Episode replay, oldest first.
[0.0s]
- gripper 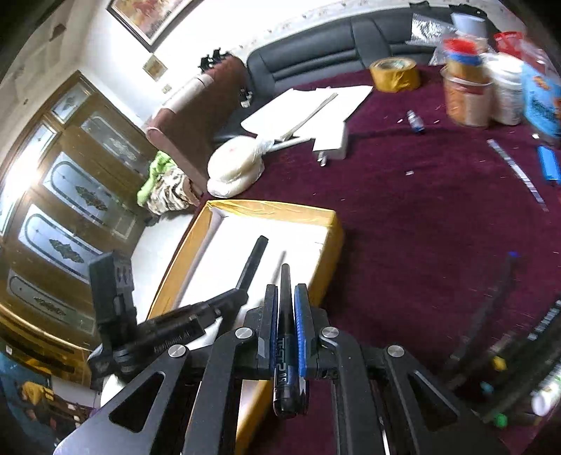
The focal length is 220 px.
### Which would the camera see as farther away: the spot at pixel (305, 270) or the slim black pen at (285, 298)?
spot at pixel (305, 270)

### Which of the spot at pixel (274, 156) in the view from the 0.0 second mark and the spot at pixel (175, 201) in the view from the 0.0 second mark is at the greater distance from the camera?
spot at pixel (175, 201) in the view from the 0.0 second mark

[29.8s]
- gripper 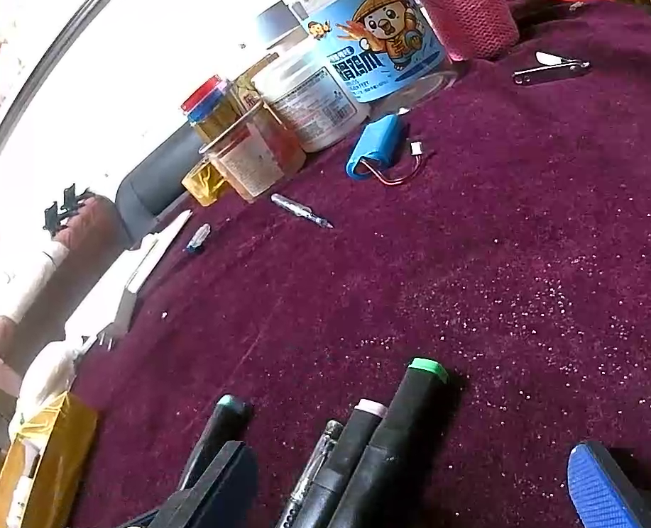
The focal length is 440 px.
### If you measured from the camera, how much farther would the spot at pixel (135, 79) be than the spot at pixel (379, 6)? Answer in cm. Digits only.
135.1

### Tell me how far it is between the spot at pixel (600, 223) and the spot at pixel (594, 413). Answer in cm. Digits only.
9.0

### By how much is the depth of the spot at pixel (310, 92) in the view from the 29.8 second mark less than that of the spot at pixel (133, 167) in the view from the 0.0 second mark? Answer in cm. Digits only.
195.9

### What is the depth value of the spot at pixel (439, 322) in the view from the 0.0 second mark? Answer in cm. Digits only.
14.6

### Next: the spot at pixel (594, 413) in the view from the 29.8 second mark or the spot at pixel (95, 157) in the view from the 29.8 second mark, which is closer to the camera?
spot at pixel (594, 413) in the view from the 29.8 second mark

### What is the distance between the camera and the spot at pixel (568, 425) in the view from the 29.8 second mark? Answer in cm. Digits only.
11.2

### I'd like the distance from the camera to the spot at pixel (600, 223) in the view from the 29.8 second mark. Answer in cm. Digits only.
15.9

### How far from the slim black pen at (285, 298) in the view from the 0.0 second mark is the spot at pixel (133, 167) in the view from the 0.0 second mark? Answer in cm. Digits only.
321.5

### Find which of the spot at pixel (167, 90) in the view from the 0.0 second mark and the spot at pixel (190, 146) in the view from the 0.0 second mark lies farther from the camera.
spot at pixel (167, 90) in the view from the 0.0 second mark

